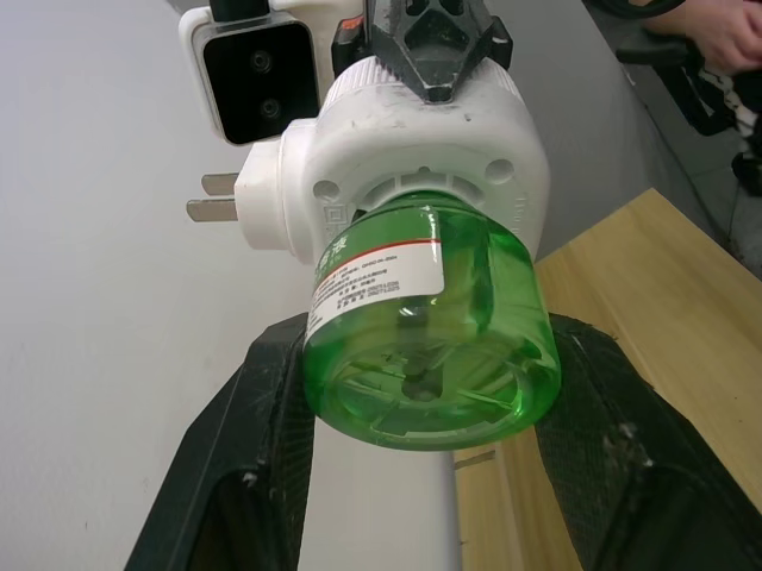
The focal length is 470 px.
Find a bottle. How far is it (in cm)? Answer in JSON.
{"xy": [430, 347], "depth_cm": 6.8}
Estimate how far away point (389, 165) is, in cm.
9.2
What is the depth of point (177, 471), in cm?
6.0
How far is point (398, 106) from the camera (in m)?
0.090
